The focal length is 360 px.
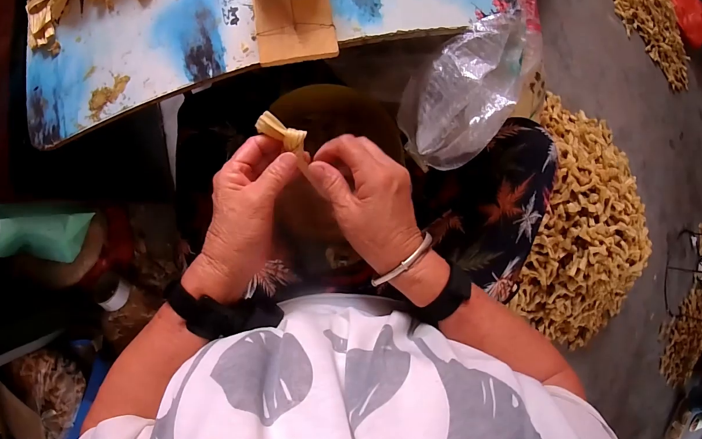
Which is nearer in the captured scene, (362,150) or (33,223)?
(362,150)

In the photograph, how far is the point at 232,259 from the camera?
280 mm

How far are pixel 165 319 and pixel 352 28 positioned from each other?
12.74 inches

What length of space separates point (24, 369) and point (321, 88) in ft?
2.54

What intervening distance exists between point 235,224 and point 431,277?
0.17 metres

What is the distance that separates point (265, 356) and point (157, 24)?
1.131 feet

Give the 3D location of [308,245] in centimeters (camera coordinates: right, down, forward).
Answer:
(-6.3, 3.8, 52.4)

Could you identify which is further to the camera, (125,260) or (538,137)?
(125,260)

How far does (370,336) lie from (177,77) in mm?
299

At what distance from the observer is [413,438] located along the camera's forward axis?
0.17 meters

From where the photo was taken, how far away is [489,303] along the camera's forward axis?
0.31 m

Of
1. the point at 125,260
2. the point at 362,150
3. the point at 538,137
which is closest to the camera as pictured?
the point at 362,150

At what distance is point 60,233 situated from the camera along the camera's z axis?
50.3 centimetres

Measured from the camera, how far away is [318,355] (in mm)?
237

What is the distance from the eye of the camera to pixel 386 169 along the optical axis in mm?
301

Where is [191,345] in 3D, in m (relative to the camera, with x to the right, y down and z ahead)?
(-0.131, 0.105, 0.265)

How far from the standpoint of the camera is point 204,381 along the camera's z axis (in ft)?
0.69

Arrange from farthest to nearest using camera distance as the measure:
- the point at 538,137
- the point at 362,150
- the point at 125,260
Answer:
1. the point at 125,260
2. the point at 538,137
3. the point at 362,150

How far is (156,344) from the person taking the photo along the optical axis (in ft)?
0.85

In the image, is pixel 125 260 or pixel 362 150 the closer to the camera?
pixel 362 150

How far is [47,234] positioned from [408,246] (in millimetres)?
621

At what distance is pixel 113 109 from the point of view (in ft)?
0.96

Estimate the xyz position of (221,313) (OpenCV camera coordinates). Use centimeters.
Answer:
(-10.8, 7.9, 28.2)
